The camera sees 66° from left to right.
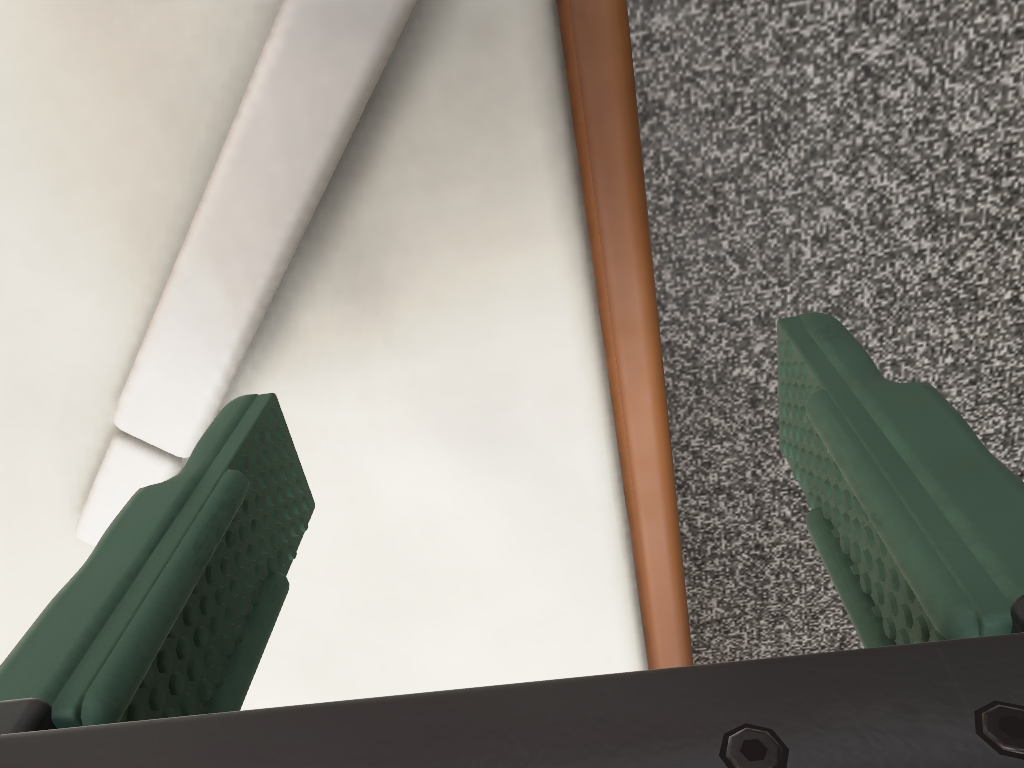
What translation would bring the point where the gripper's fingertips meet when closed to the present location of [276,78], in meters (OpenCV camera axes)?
(-0.049, -0.066, -0.001)

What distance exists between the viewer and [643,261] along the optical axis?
0.580ft

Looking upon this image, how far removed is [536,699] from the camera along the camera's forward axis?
0.064m

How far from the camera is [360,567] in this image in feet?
0.724

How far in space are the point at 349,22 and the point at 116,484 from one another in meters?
0.128

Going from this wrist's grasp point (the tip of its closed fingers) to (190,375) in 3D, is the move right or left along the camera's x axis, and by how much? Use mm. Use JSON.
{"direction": "left", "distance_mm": 79}

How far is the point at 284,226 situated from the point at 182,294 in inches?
1.17

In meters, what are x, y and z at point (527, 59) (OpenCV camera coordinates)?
(0.003, -0.065, 0.157)

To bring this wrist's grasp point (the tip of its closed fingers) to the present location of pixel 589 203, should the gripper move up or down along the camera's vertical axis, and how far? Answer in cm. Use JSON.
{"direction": "up", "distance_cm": 4.6}

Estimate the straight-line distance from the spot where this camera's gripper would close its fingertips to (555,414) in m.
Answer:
0.043

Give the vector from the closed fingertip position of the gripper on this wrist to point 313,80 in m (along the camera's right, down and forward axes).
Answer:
(-0.042, -0.066, -0.001)

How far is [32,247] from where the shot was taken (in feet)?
0.587

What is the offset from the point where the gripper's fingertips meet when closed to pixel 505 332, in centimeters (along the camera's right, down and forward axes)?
(-0.5, -1.9, 3.2)

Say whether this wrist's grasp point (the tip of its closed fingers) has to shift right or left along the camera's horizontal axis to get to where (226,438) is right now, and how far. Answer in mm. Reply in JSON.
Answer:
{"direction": "left", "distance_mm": 53}

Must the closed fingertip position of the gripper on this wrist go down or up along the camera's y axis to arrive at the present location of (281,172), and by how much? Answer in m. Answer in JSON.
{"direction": "up", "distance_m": 0.050}

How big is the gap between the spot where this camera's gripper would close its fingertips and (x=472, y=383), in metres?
0.041

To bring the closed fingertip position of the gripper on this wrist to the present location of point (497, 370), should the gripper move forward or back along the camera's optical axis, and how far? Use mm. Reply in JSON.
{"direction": "forward", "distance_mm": 37}

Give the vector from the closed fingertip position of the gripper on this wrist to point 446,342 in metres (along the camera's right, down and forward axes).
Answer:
(-0.019, -0.017, 0.034)

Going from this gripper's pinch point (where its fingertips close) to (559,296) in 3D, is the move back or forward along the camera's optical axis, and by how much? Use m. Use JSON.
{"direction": "forward", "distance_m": 0.027}
